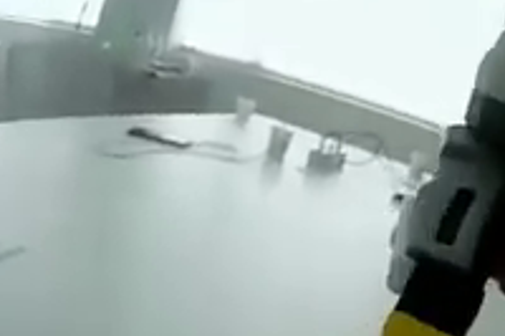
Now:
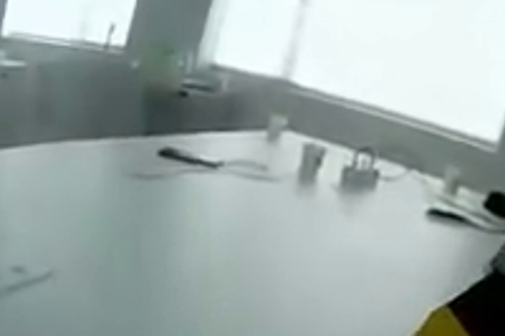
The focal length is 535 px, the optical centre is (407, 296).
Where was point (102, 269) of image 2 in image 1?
[71, 245]
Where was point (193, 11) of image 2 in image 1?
out of view
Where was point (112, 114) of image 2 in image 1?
[81, 95]
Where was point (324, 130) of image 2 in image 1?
[293, 114]
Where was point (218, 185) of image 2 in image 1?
[186, 165]
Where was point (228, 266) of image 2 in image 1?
[195, 245]
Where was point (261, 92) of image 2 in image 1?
[230, 75]
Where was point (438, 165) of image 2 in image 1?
[404, 151]
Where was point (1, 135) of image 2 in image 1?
out of view
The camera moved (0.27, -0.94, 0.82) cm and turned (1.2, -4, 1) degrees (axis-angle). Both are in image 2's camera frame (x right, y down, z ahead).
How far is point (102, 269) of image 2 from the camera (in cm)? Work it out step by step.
Match in image 1: (71, 245)
Lens distortion: too large to triangulate
Estimated depth ≈ 60.0 cm
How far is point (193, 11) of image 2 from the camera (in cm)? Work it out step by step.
Match in image 1: out of view, so can't triangulate
Estimated depth ≈ 271.4 cm
